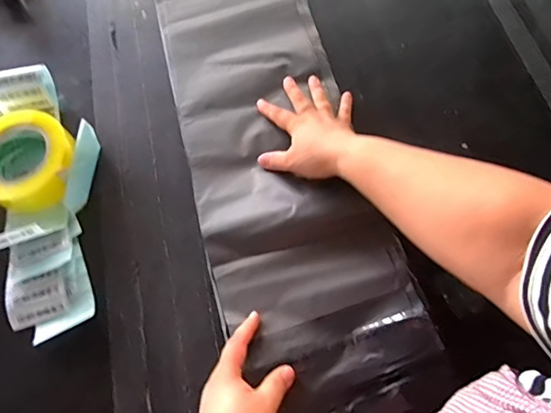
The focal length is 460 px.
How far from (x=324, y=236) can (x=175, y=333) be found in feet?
0.667

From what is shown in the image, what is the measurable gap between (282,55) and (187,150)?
7.78 inches

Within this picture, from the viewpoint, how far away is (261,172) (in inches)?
22.84

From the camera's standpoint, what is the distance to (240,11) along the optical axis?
0.695m

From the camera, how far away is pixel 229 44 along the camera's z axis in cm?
67.1

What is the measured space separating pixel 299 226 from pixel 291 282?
0.064 metres

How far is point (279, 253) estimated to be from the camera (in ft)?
1.764

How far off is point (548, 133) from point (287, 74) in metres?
0.347

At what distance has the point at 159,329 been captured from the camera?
0.536 m

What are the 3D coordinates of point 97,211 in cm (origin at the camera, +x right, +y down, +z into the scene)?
(-23.0, 0.6, 59.7)

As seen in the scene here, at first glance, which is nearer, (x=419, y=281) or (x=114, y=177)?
(x=419, y=281)

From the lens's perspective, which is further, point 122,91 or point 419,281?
point 122,91

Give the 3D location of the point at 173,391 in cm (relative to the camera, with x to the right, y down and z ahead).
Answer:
(-11.0, 20.0, 51.3)

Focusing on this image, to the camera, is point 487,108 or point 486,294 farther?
point 487,108

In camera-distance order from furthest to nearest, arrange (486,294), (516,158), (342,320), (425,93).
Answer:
(425,93) > (516,158) > (342,320) > (486,294)

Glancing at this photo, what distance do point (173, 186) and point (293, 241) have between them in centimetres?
17.8

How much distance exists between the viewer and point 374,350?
1.609 ft

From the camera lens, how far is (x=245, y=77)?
25.09 inches

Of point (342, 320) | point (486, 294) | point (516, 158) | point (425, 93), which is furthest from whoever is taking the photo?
point (425, 93)

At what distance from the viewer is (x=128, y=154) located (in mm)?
623

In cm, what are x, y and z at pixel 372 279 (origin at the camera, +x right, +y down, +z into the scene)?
(10.8, 8.1, 52.0)

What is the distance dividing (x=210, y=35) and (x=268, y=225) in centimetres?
32.2

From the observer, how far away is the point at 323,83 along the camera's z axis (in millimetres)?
635
